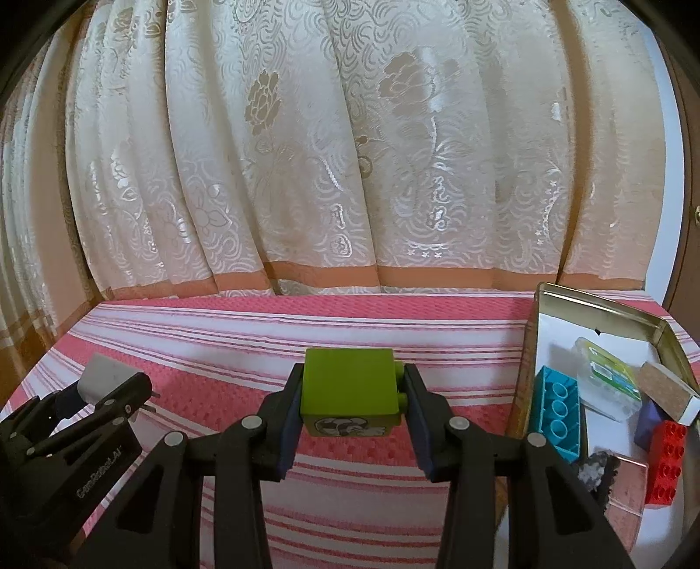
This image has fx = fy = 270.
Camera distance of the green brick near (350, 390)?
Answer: 4.0 inches
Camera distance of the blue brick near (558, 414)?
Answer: 4.4 inches
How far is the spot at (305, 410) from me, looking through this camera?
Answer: 3.8 inches
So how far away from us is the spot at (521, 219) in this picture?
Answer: 11.2 inches
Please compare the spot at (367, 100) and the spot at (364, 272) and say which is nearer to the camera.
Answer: The spot at (367, 100)
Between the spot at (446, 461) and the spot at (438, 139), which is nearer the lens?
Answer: The spot at (446, 461)
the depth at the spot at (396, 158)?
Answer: 10.6 inches
